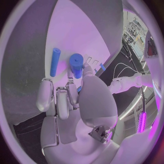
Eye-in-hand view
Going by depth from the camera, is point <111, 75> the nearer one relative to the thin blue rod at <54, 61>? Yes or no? No
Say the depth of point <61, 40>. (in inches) Around 2.6 inches
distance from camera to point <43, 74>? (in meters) Around 0.090 meters
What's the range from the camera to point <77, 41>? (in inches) Around 3.4 inches
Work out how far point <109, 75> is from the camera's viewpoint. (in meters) Around 0.685 meters
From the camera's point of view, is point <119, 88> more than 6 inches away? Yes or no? Yes
